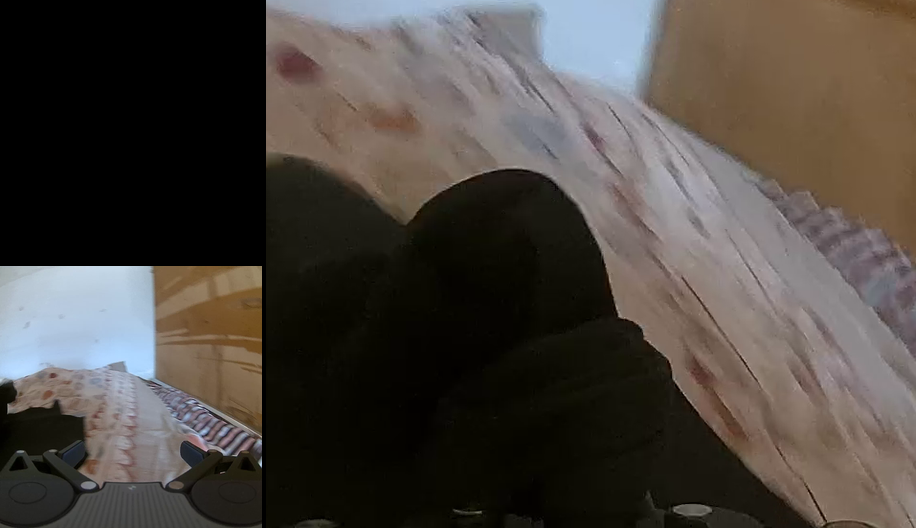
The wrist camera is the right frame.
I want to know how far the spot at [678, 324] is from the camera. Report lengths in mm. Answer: ~468 mm.
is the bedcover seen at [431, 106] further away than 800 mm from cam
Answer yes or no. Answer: No.
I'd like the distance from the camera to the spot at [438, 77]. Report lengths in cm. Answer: ~65.4 cm.
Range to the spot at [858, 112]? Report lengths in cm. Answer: ~105.8 cm.
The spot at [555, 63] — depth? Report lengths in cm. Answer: ~150.2 cm.
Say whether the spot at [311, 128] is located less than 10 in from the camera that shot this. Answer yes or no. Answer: No.
